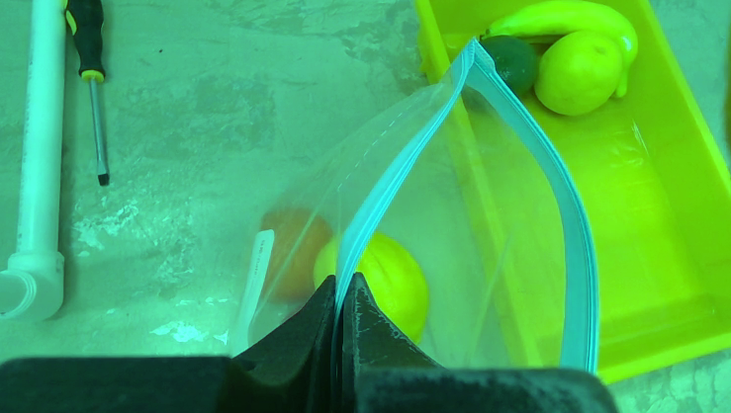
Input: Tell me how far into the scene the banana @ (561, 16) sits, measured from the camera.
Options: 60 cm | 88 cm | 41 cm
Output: 41 cm
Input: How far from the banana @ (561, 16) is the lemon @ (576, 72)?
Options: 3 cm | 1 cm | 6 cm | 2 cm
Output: 6 cm
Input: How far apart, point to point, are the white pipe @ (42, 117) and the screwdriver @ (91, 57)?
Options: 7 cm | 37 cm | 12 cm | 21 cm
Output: 7 cm
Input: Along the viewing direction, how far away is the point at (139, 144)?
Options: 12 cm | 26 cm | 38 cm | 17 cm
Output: 38 cm
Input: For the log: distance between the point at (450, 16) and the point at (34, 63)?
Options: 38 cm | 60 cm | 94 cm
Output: 38 cm
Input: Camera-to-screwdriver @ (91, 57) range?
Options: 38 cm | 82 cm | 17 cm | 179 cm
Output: 38 cm
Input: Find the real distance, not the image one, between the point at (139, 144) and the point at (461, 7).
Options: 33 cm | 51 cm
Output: 33 cm
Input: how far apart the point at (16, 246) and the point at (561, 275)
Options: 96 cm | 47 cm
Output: 47 cm
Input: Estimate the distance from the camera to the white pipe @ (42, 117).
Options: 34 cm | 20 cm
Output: 34 cm
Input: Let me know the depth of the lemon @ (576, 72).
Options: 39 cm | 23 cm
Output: 39 cm
